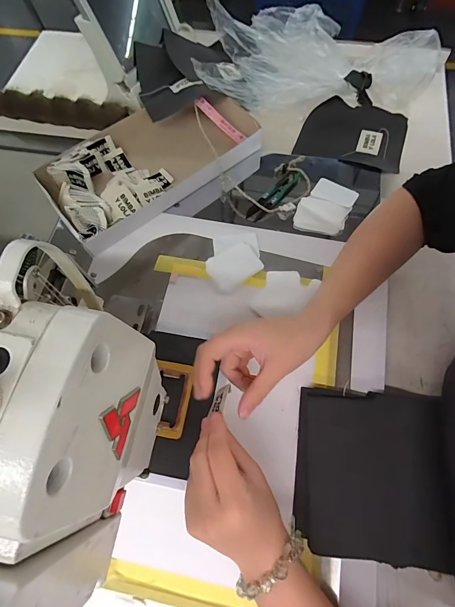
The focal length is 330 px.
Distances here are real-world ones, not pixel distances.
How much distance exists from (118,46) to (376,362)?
1.927ft

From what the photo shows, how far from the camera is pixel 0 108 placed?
572mm

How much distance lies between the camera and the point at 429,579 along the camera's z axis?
322mm

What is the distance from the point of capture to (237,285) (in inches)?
16.75

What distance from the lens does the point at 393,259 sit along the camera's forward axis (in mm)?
359

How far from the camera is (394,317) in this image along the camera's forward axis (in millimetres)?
423

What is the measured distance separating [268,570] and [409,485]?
177mm

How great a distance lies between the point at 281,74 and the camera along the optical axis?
52.0cm

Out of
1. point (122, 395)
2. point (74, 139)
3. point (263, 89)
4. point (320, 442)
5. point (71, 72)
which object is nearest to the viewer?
point (122, 395)

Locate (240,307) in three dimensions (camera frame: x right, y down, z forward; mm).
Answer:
(16, 5, 416)

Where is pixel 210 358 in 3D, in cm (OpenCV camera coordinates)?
(-1.6, 5.0, 29.7)

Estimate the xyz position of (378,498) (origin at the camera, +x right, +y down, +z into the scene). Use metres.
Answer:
(0.153, 0.197, 0.332)

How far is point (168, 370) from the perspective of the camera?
38.5 centimetres

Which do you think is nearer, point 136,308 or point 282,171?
point 136,308

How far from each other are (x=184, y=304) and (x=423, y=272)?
31.8 cm

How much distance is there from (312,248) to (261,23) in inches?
16.92

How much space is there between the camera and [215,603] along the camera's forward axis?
0.304m

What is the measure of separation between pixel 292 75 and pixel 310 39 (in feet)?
0.179

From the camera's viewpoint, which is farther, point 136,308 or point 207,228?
point 207,228

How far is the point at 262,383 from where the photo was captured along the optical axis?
0.990 ft

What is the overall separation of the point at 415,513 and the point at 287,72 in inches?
24.20

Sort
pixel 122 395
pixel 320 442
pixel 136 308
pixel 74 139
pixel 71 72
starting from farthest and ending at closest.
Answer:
pixel 71 72, pixel 74 139, pixel 136 308, pixel 320 442, pixel 122 395

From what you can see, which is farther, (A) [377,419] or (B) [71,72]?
(B) [71,72]
